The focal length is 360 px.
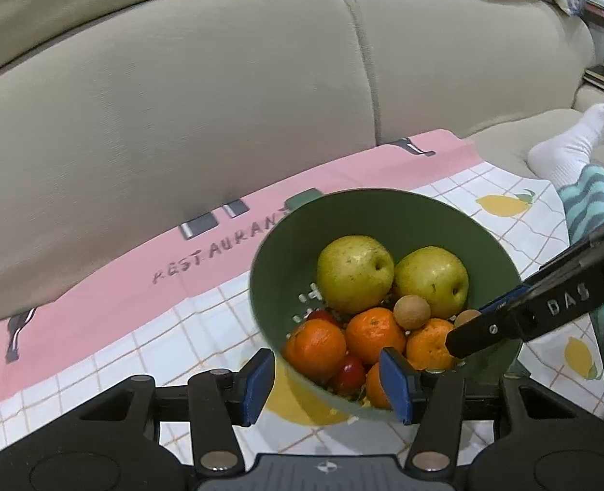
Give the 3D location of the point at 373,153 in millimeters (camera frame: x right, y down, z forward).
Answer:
(99, -130, 487)

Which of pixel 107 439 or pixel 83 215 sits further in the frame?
pixel 83 215

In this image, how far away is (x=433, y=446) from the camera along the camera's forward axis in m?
0.06

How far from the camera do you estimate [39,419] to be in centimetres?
24.0

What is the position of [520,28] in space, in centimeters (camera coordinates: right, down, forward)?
(46.3, -48.9, 57.2)

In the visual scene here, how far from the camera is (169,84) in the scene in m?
0.36

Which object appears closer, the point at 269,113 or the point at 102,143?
the point at 102,143

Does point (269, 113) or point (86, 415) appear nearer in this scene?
point (86, 415)

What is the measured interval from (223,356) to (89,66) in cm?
34.6

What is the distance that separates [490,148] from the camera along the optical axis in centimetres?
54.2

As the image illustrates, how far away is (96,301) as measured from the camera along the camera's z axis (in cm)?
33.8

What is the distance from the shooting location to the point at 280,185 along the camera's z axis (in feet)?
1.45

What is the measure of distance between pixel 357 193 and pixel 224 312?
15.7cm

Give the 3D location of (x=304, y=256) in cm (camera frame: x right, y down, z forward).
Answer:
(0.2, 0.9, 30.2)

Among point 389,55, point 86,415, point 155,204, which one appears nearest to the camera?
point 86,415

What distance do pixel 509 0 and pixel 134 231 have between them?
2.765ft

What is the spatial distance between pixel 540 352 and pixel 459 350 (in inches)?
6.41

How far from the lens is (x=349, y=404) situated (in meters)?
0.18

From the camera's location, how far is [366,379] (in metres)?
0.23

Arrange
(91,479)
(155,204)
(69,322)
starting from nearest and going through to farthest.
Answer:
(91,479), (69,322), (155,204)

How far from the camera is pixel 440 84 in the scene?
52.6 cm

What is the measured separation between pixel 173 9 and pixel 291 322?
1.268 ft

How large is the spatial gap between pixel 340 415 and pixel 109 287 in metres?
0.27
